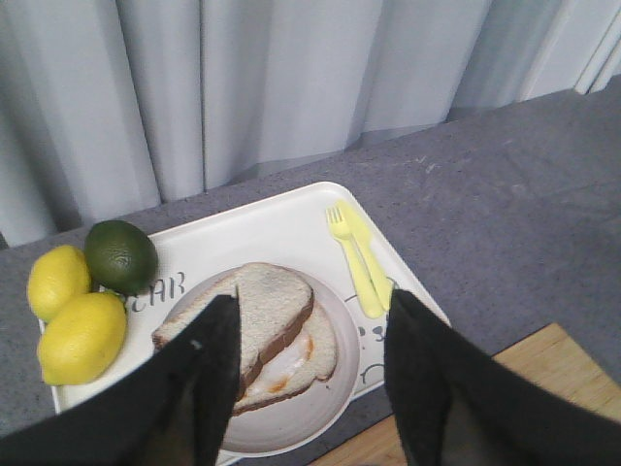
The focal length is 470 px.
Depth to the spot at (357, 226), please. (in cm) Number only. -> 58.3
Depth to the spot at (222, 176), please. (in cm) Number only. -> 62.4
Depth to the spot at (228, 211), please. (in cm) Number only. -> 57.3
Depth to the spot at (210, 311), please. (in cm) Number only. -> 10.4
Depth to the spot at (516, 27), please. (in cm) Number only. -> 70.5
